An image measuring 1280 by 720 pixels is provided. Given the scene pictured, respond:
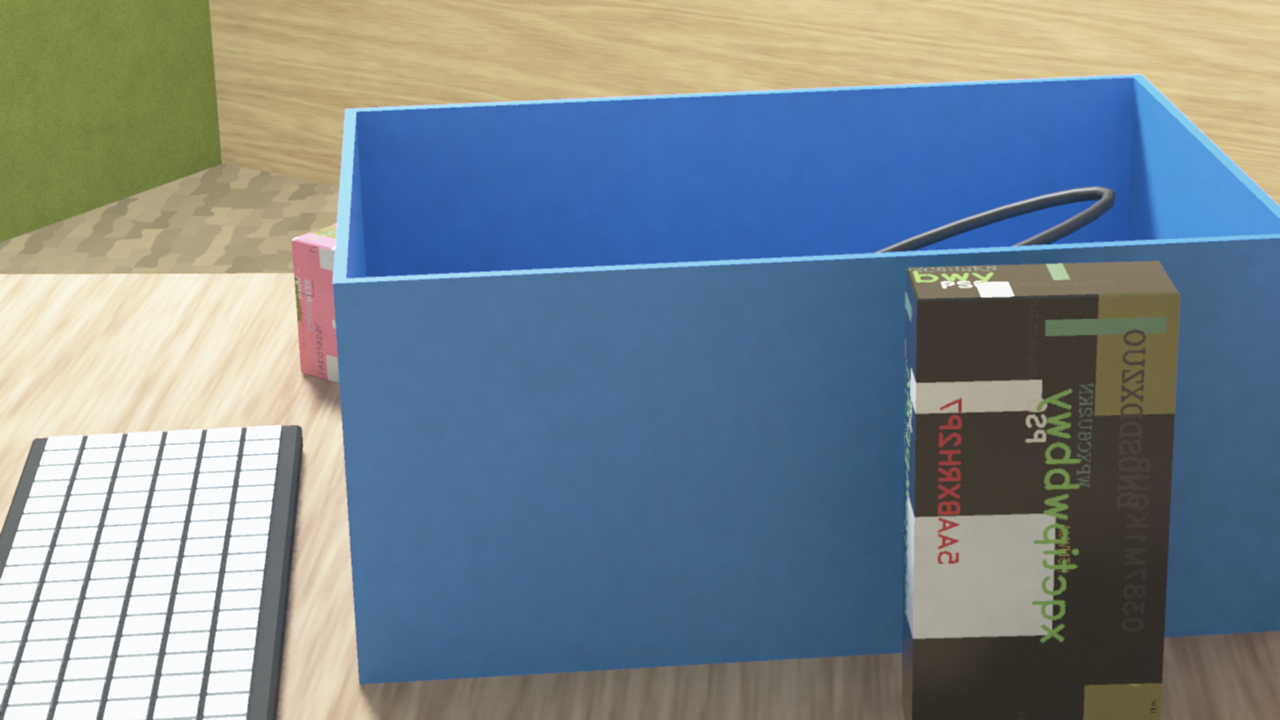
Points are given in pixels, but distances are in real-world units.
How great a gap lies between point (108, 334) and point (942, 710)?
65.6cm

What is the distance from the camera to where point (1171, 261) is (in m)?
1.06

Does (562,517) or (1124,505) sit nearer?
(1124,505)

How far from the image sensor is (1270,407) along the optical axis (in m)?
1.09

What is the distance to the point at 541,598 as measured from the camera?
3.576ft

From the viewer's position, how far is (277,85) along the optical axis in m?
4.90

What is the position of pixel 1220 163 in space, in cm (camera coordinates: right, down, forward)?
(24.8, -8.4, 116.5)

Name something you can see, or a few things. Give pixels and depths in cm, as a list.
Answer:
- keyboard (149, 575): 116.0 cm

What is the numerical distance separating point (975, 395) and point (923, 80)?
126.72 inches

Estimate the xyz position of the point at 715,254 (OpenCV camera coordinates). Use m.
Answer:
(0.036, -0.051, 1.316)

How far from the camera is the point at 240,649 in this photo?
1.09m

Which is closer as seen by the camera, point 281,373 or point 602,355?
point 602,355

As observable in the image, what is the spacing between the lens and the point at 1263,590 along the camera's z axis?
1115 mm

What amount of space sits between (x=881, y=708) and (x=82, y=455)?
43.7 centimetres

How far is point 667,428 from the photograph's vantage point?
1.07 m

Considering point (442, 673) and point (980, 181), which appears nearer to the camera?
point (442, 673)

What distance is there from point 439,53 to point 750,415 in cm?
365.3

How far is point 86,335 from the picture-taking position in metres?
1.50
